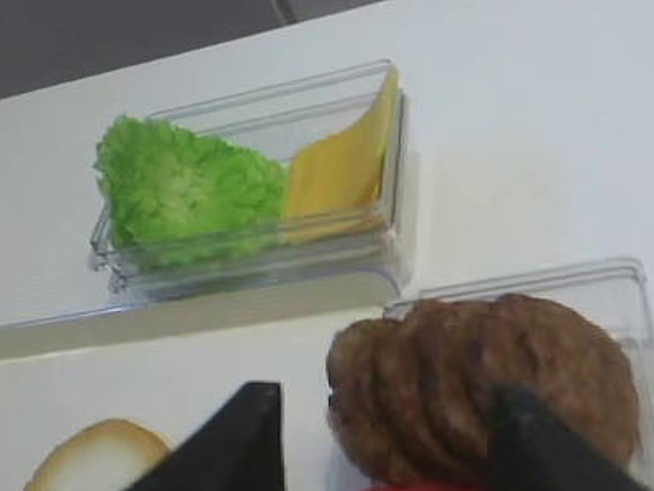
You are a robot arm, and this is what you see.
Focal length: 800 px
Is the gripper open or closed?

It looks open

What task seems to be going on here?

Putting together a burger

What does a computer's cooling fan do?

It moves air to carry heat away from the parts inside so they don't overheat.

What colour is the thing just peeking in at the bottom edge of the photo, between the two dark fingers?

It is red.

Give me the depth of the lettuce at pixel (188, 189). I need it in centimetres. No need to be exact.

56 cm.

